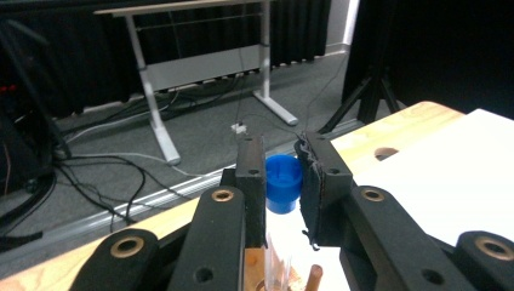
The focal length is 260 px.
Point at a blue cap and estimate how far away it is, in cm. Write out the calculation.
Pixel: (285, 189)
Edges: (284, 154), (284, 214)
Apparent span = 214 - 154 = 60 px
True span ~ 2.2 cm
Distance = focal length * true span / apparent span = 260 * 2.2 / 60 = 9.5 cm
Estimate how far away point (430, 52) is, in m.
1.069
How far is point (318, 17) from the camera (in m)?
2.284
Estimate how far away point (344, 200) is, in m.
0.074
